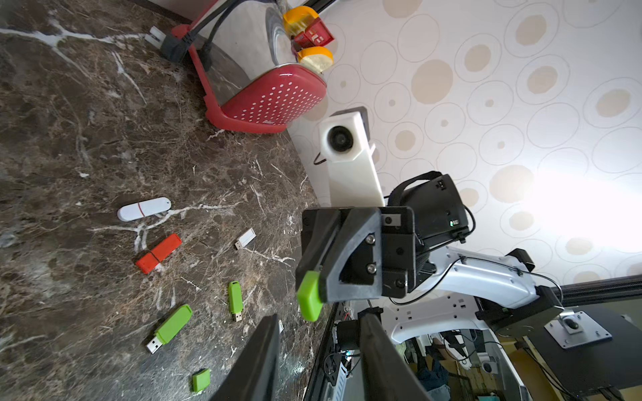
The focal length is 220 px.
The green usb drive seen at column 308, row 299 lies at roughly 4.5in from the camera.
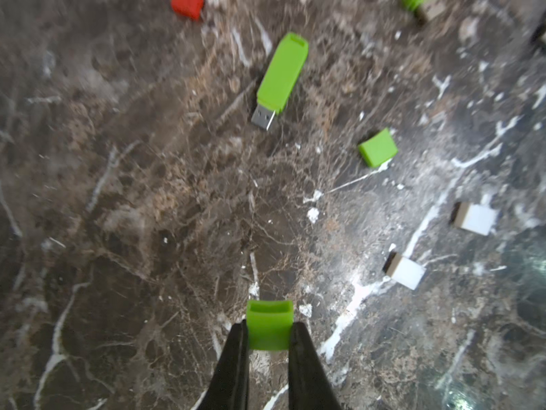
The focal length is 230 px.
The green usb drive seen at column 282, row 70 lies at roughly 5.6in from the camera.
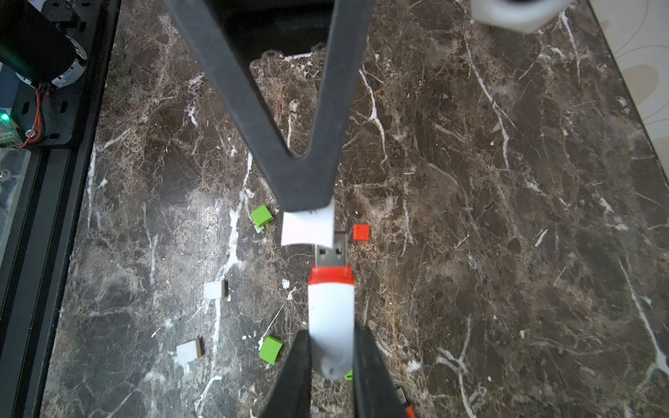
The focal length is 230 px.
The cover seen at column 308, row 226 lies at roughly 3.1in from the camera.
